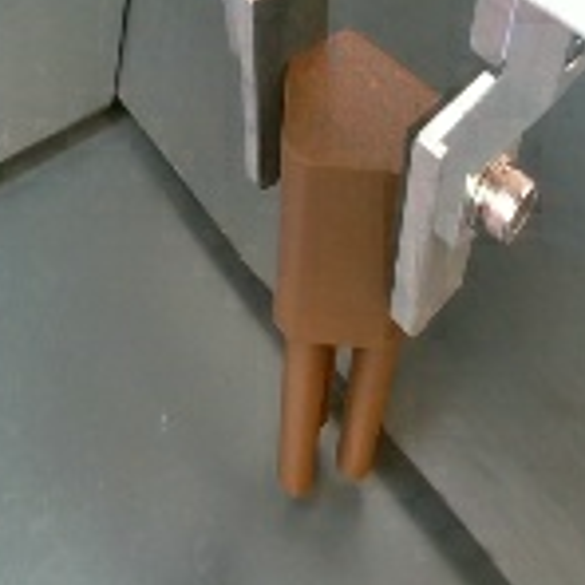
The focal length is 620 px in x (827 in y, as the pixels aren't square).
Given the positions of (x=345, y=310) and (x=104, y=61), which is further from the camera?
(x=104, y=61)

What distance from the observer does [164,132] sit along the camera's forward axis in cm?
28.8

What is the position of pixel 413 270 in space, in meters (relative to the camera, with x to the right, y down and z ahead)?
(0.025, -0.003, 0.128)

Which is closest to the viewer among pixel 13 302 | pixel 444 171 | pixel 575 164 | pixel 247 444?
pixel 444 171

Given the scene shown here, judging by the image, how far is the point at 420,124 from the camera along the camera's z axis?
0.394 feet

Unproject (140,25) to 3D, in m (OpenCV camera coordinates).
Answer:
(-0.073, -0.096, 0.307)

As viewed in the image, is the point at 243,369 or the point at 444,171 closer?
the point at 444,171

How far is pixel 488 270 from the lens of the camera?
0.644 ft

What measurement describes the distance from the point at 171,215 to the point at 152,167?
28 mm

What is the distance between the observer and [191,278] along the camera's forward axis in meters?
0.260

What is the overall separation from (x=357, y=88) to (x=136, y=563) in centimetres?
12.9

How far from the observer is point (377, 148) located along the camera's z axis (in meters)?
0.134

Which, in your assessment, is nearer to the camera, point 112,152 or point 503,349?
point 503,349

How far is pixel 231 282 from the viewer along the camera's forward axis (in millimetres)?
259

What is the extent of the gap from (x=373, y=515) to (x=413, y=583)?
0.069 ft

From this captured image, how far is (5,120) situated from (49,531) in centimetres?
15.4

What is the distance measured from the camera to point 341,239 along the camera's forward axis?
0.139m

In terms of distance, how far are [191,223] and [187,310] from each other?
3.9 cm

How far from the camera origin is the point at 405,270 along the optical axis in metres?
0.130

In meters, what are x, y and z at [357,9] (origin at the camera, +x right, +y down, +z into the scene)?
(0.025, -0.080, 0.237)

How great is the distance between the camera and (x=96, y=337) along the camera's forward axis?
24.3 centimetres

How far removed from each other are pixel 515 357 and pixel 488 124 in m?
0.089

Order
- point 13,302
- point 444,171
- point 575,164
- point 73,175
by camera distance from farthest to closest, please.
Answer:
point 73,175
point 13,302
point 575,164
point 444,171
